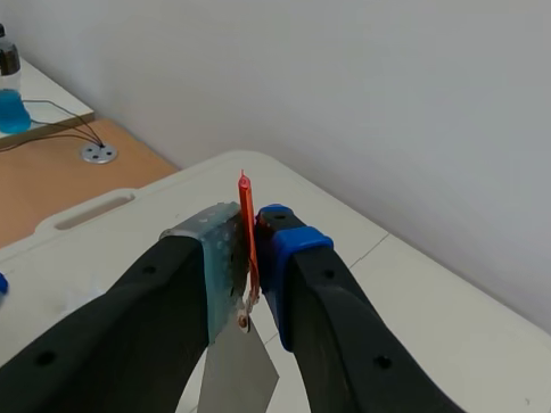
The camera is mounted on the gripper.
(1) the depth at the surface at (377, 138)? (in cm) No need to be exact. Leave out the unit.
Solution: 66
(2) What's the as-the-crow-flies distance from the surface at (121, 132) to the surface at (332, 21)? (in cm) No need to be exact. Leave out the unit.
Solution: 64
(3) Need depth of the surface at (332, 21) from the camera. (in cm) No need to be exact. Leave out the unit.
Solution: 62
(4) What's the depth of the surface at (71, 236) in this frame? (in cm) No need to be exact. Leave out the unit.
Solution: 51
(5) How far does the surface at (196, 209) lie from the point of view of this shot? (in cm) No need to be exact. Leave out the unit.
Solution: 59
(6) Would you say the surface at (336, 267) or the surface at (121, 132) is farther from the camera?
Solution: surface at (121, 132)
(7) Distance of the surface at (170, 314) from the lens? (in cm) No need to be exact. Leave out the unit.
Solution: 9
